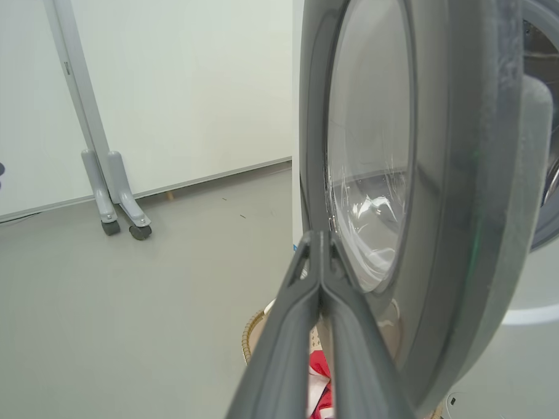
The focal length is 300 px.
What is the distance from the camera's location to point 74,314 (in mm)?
796

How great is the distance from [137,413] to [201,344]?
18.0 cm

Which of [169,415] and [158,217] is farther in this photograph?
[158,217]

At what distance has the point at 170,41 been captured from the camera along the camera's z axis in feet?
3.255

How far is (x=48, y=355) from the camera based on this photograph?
2.199 feet

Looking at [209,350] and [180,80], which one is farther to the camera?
[180,80]

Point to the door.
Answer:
(451, 207)

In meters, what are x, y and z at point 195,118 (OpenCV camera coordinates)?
(-0.285, -0.308, 1.086)

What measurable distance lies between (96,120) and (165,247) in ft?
1.449

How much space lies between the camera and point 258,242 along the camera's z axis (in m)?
1.108

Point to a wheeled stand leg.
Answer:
(124, 190)

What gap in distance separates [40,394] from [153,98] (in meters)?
0.833

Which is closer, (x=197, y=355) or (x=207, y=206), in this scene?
(x=197, y=355)

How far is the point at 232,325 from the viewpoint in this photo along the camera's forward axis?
745 millimetres

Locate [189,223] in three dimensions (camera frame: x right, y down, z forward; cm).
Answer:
(-35.8, 5.6, 124.2)

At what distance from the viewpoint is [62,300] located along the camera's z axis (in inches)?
33.28

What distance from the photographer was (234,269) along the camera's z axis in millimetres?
966

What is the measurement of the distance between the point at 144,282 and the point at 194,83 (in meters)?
0.652

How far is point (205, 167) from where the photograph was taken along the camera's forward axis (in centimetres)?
116.1
